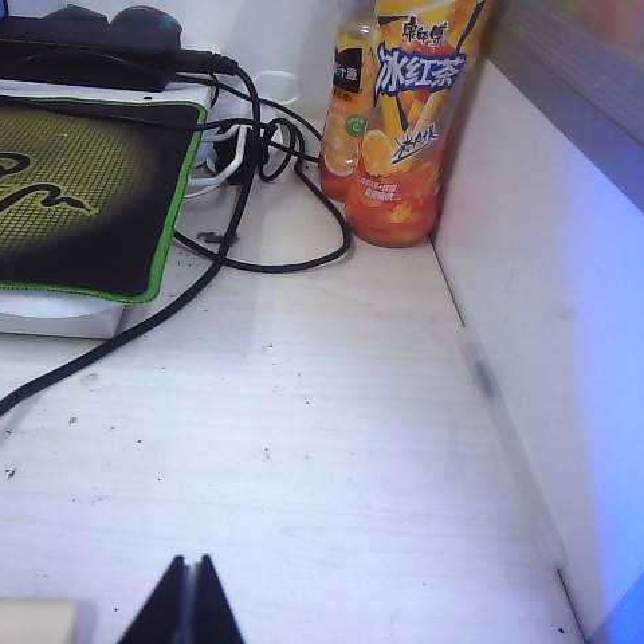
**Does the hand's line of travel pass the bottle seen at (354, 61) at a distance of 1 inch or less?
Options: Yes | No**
No

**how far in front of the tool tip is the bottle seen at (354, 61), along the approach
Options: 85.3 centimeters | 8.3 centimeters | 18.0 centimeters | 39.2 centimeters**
39.2 centimeters

